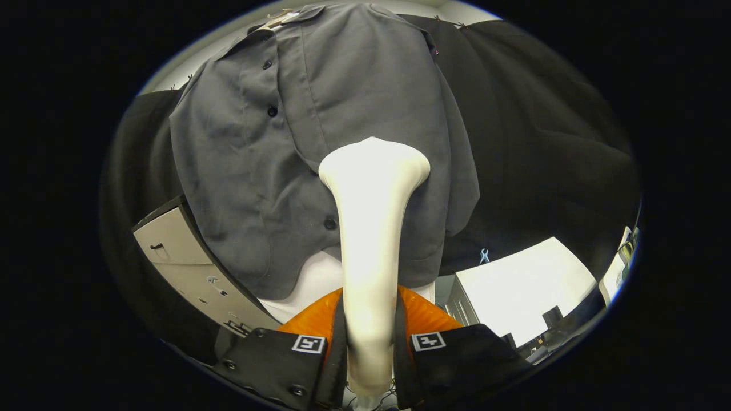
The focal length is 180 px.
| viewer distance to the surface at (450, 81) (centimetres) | 64.2 |
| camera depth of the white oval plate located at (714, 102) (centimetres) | not visible |
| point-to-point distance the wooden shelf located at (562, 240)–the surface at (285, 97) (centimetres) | not in frame |
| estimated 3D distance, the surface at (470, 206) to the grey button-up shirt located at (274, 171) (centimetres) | 30.8 |
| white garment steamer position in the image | (370, 228) |
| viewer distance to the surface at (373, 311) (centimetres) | 9.6 |
